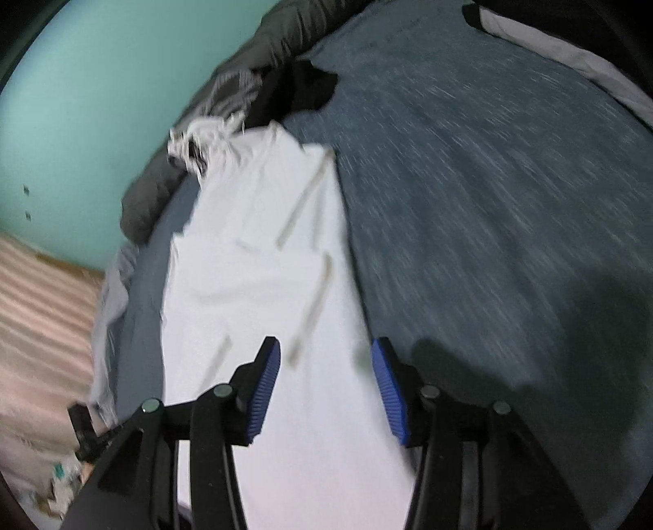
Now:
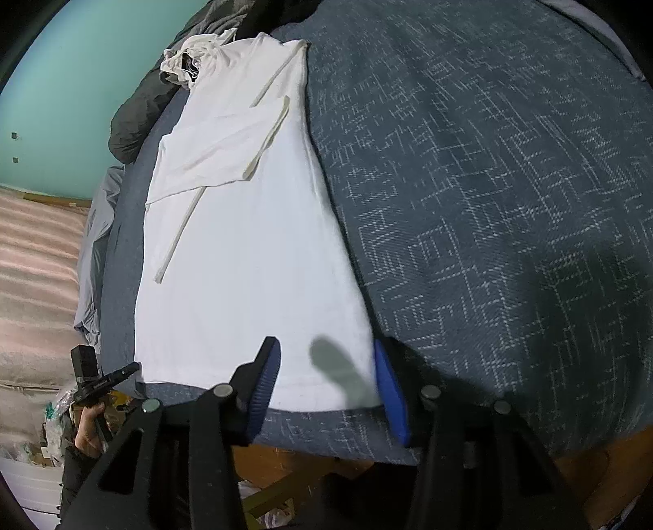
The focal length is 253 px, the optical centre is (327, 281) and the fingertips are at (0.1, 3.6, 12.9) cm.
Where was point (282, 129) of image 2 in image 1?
[328, 310]
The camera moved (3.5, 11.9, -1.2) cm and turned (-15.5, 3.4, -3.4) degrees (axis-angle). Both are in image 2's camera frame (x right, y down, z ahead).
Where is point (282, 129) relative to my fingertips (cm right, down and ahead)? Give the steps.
In image 1: (328, 310)
Lens distortion: too large to triangulate
Estimated depth ≈ 21.3 cm
Right of the camera ≈ -4.4 cm
Down from the camera ≈ -15.0 cm
From the fingertips = (right, down, depth) - fingertips = (-4.4, -15.0, 21.3) - (0.1, 3.6, 12.9) = (-4.5, -18.6, 8.4) cm
If I closed now, would that point be between the fingertips? no
